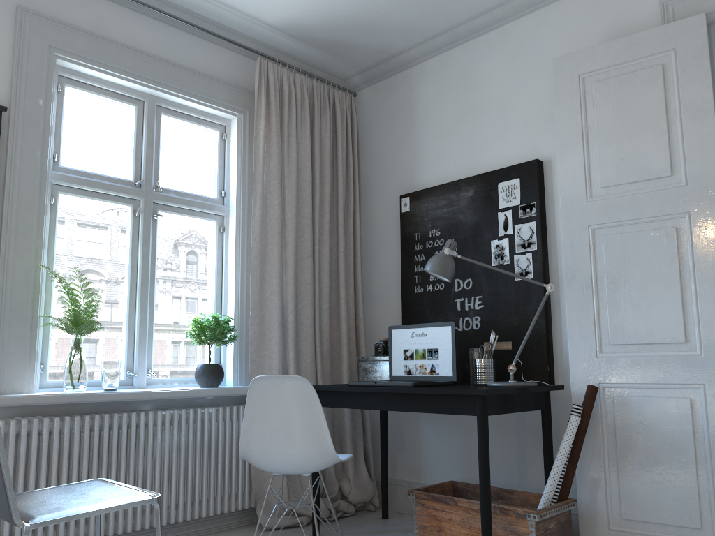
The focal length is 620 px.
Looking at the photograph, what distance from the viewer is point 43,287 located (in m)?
2.91

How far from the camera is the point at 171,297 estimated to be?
11.2ft

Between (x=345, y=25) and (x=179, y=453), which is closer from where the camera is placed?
(x=179, y=453)

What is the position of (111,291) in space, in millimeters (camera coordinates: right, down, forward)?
(-1265, 62, 3183)

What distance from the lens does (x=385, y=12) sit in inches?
137

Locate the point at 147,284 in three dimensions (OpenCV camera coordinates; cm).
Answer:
(-111, 3, 327)

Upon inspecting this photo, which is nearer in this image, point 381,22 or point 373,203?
point 381,22

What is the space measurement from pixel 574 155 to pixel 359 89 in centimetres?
184

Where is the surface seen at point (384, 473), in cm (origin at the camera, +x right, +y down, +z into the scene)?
(15, 111, 353)

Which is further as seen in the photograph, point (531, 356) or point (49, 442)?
point (531, 356)

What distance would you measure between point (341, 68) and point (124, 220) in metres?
1.78

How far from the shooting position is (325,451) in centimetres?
258

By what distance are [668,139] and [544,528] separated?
1728 mm

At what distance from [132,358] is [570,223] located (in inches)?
89.8

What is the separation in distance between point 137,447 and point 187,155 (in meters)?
1.65

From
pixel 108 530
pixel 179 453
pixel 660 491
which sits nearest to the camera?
pixel 660 491

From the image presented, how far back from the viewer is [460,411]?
2.59m

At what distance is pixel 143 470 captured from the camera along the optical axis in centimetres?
297

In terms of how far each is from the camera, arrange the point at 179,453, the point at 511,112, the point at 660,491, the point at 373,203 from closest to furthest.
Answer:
the point at 660,491
the point at 179,453
the point at 511,112
the point at 373,203

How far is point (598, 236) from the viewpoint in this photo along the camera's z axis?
2831mm

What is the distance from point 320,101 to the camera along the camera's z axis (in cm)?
392

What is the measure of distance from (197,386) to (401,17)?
237cm

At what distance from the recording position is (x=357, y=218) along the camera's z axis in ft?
13.0
